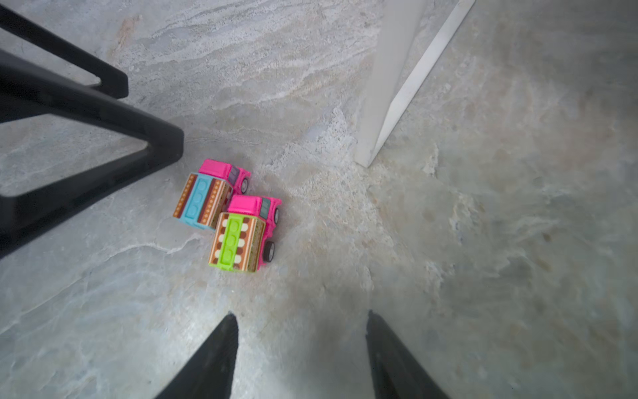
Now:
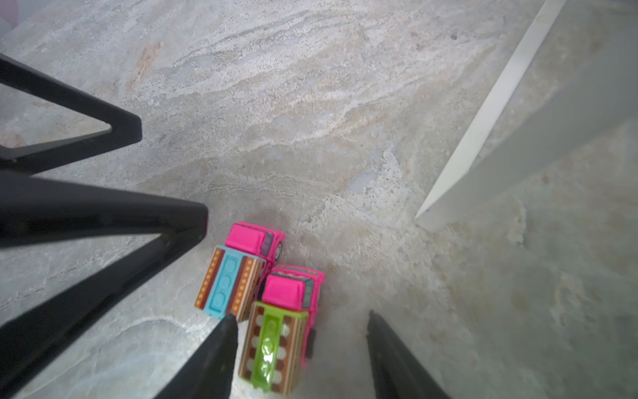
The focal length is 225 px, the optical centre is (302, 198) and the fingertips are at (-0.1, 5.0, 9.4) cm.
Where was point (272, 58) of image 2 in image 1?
[242, 31]
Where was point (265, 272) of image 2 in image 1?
[232, 195]
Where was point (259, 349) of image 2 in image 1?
[224, 242]
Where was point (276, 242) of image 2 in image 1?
[242, 176]
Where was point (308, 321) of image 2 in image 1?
[266, 229]
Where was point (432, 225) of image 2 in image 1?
[366, 160]
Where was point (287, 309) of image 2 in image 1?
[246, 214]
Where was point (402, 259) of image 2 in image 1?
[344, 189]
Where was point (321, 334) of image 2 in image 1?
[278, 247]
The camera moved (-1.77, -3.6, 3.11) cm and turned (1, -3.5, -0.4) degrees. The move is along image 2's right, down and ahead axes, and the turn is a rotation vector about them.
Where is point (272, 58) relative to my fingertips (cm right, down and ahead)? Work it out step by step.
In image 1: (242, 31)
Lens distortion: small, but non-square pixels can throw off triangulation
Estimated depth ≈ 19.3 cm
Right of the camera ≈ -2.5 cm
Down from the camera ≈ -11.3 cm
From the fingertips = (right, down, depth) - fingertips = (-2.5, -11.3, 19.3) - (-0.1, 5.0, 9.4) = (-2.4, -16.3, 9.9) cm
Would closing now pinch that exact spot? no
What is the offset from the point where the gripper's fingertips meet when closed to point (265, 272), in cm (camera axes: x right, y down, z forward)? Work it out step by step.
In image 1: (232, 195)
Lens distortion: small, but non-square pixels can throw off triangulation
Estimated depth ≈ 12.1 cm
Right of the camera ≈ -2.0 cm
Down from the camera ≈ 3.7 cm
From the fingertips = (right, down, depth) - fingertips = (-2.0, 3.7, 12.1) - (-0.1, 5.0, 9.4) = (-1.9, -1.3, 2.7) cm
Would closing now pinch that exact spot? no
